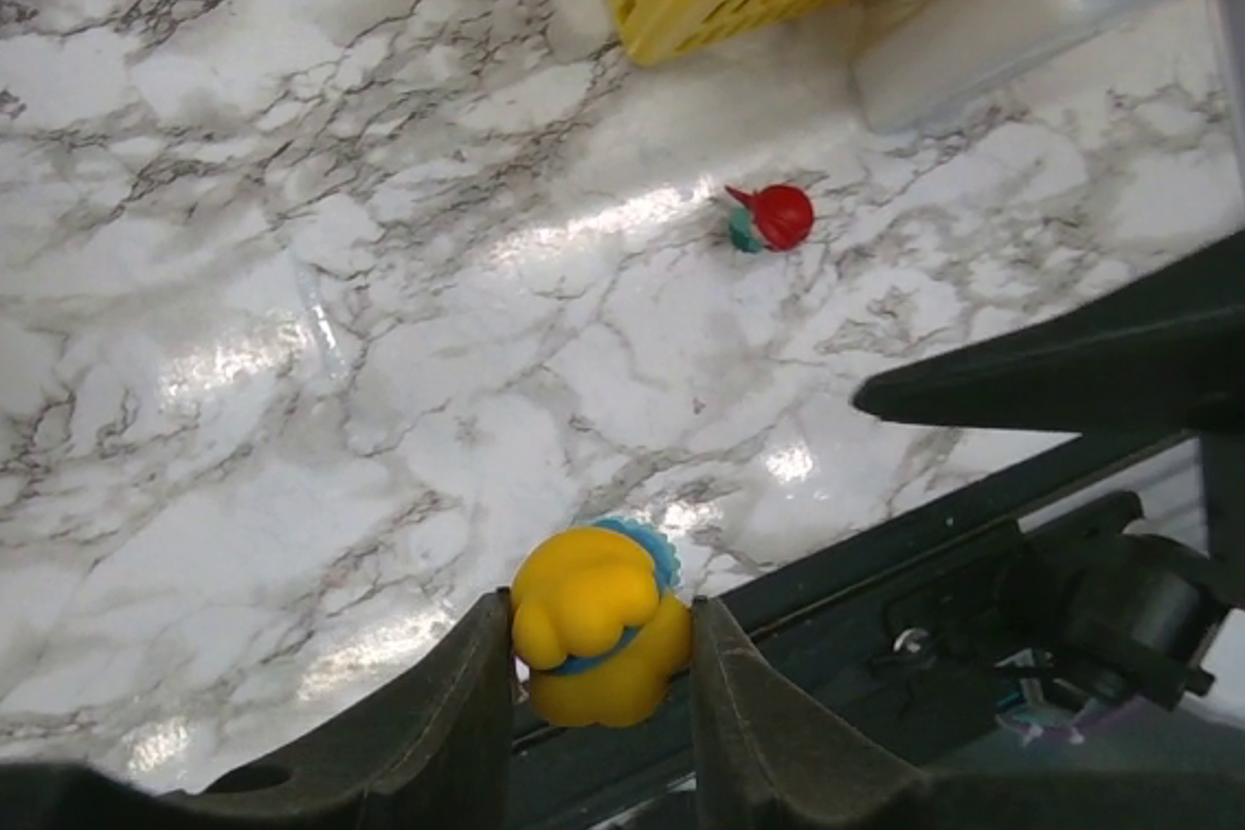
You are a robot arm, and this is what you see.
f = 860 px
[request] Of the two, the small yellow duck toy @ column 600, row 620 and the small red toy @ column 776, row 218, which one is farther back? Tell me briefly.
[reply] The more distant is the small red toy.
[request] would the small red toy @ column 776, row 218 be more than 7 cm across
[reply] No.
